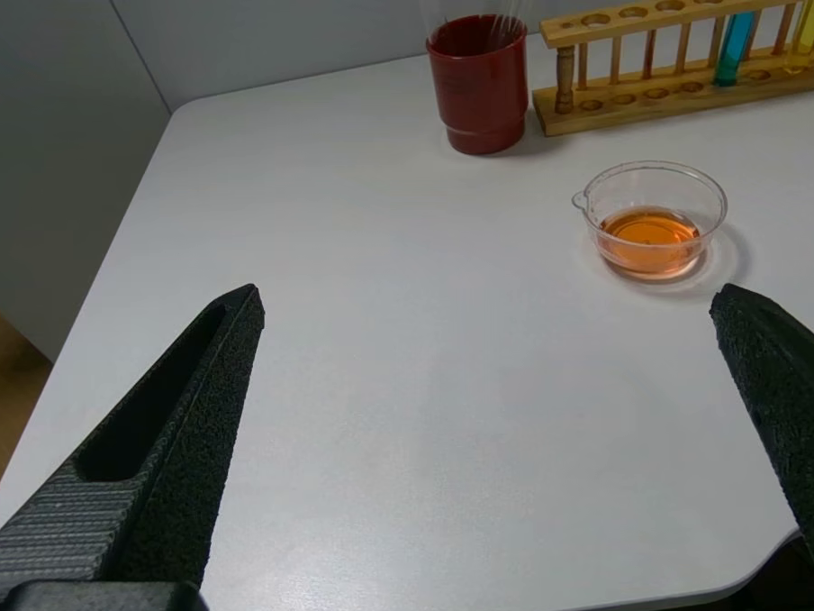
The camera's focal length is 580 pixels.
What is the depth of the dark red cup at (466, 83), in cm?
47.7
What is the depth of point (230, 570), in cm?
28.8
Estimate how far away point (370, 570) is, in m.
0.277
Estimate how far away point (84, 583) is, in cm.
6.3
